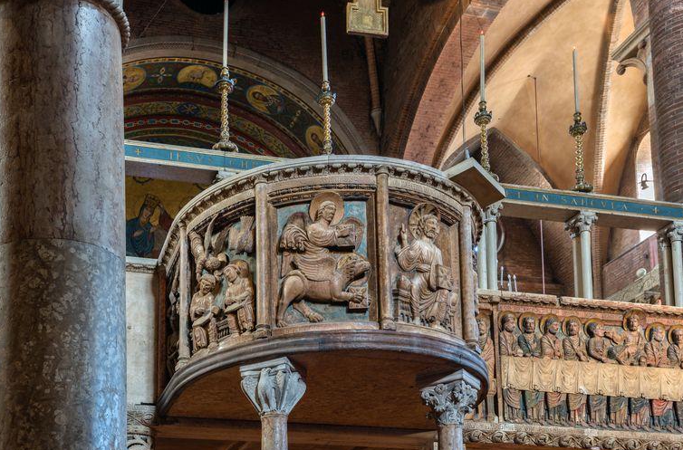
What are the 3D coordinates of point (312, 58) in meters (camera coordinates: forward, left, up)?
(22.23, 0.54, 3.05)

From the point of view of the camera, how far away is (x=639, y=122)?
24707mm

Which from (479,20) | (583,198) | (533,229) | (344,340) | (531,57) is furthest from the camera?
(533,229)

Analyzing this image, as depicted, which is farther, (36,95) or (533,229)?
(533,229)

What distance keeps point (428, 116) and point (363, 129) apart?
1.82m

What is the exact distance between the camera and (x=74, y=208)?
14.5 ft

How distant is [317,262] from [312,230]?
0.25 m

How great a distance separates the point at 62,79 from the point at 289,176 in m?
4.41

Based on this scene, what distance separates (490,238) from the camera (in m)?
14.9

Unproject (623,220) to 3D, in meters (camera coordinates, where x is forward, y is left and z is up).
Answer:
(15.21, -3.54, 0.06)

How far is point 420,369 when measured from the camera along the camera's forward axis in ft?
29.6

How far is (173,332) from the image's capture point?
9.78 metres

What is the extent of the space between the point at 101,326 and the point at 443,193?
514cm

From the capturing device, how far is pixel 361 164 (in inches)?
351

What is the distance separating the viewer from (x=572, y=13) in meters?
23.0

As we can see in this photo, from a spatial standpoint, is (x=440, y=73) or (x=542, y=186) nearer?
(x=440, y=73)

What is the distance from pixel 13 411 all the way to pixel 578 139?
11.1 meters

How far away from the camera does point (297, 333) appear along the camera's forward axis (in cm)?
853

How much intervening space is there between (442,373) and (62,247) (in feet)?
16.8

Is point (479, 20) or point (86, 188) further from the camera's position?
point (479, 20)

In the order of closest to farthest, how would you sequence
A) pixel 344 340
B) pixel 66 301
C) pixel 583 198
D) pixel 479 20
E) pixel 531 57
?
pixel 66 301 < pixel 344 340 < pixel 583 198 < pixel 479 20 < pixel 531 57

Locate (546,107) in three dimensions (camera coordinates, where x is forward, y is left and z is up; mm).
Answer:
(25655, -4332, 2485)

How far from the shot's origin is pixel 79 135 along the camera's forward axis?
455 centimetres
